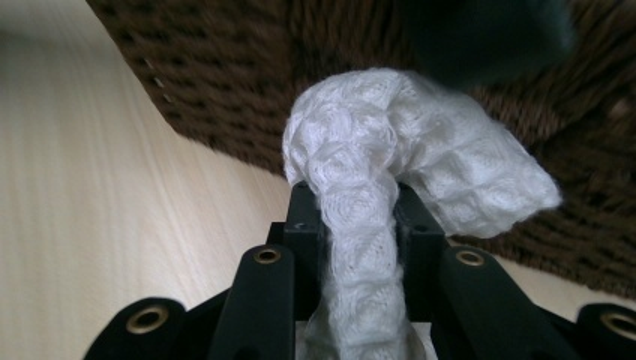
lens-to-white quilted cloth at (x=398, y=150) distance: 8 centimeters
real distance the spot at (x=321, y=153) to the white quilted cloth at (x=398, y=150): 2 centimeters
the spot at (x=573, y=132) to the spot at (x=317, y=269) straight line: 8 centimeters
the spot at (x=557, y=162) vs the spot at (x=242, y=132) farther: the spot at (x=242, y=132)
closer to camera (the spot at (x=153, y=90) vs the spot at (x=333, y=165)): the spot at (x=333, y=165)
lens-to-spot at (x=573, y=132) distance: 8 centimeters
